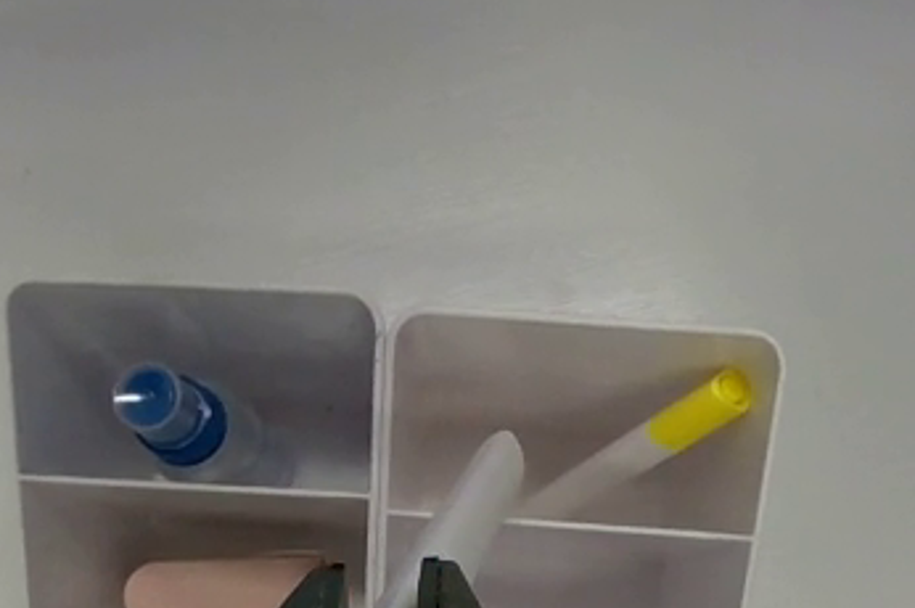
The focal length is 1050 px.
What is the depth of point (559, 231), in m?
0.390
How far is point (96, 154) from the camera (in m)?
0.400
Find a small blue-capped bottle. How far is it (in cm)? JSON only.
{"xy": [202, 437], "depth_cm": 27.6}
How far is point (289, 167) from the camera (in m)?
0.397
